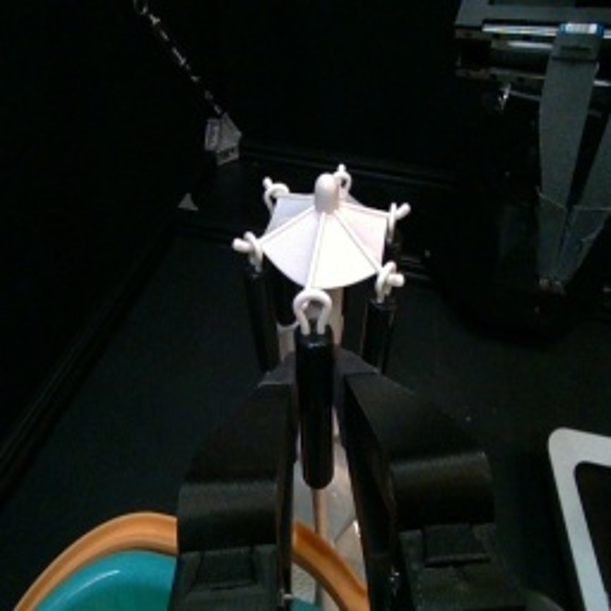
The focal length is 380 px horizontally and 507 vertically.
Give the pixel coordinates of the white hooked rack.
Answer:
[328, 239]

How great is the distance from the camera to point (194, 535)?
70 mm

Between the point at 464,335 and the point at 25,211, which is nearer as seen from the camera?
the point at 25,211

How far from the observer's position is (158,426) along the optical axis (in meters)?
0.348

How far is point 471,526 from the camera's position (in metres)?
0.072

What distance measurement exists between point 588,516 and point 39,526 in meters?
0.420

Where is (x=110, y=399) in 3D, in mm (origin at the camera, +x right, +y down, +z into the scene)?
(-192, 67, 365)

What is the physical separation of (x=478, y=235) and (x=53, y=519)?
0.459 m

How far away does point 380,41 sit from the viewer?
532 mm

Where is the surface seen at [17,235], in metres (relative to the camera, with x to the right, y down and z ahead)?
(-0.243, -0.046, 0.311)

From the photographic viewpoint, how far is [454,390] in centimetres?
37.0

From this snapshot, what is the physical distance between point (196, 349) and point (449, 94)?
45.2 cm

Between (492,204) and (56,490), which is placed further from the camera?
(492,204)

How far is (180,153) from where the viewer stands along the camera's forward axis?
0.523 metres

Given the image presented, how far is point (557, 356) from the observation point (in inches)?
15.42

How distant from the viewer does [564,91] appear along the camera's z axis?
0.173 meters

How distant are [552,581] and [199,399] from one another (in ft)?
1.022

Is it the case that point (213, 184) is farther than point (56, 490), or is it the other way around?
point (213, 184)
